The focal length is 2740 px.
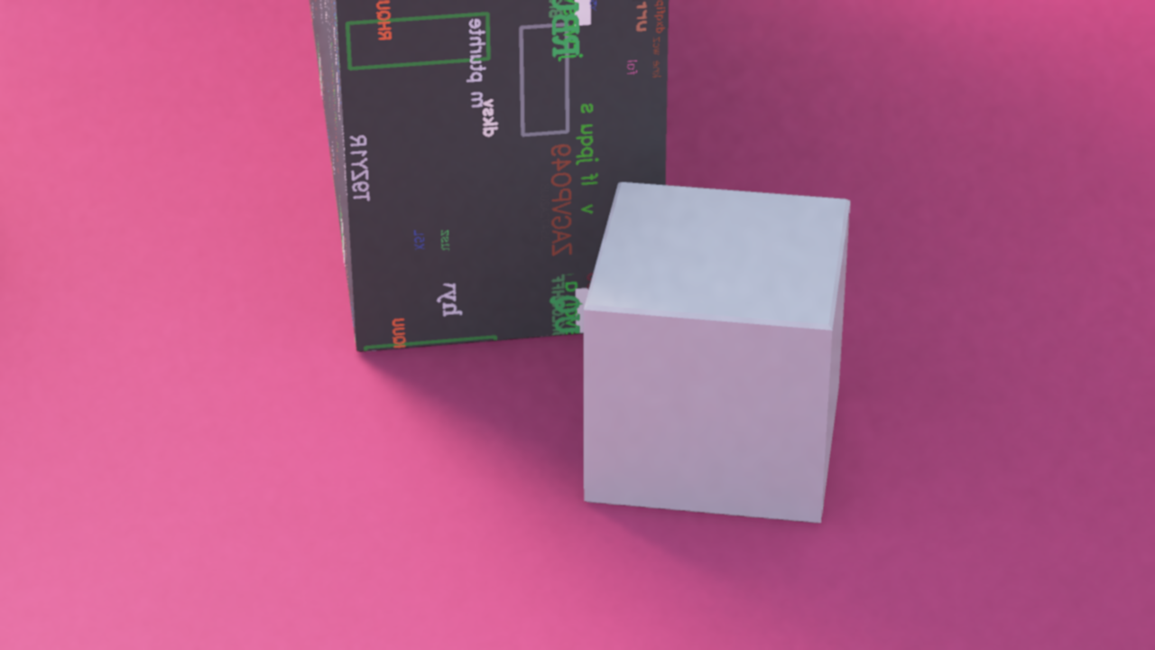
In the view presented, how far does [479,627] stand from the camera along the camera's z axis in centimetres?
39.6

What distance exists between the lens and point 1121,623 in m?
0.40

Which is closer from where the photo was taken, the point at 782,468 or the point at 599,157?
the point at 782,468

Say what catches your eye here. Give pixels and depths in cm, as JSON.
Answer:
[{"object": "cube", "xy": [715, 351], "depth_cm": 40.1}]

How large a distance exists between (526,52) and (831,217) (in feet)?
0.18

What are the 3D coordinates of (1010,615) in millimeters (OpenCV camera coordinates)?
(63, 42, 398)

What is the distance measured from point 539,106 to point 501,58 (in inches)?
0.42

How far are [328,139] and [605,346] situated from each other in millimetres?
119

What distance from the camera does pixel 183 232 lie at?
48.6cm

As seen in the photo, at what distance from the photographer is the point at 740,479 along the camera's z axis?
41.3cm

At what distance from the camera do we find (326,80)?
0.49 m

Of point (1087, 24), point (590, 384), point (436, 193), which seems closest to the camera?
point (590, 384)

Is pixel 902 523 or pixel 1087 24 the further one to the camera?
pixel 1087 24

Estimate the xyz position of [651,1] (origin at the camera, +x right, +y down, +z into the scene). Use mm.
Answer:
(11, -50, 425)

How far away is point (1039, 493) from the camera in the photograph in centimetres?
42.2

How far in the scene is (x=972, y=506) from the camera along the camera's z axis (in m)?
0.42

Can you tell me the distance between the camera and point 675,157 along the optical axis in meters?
0.51

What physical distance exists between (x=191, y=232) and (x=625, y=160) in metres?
0.09
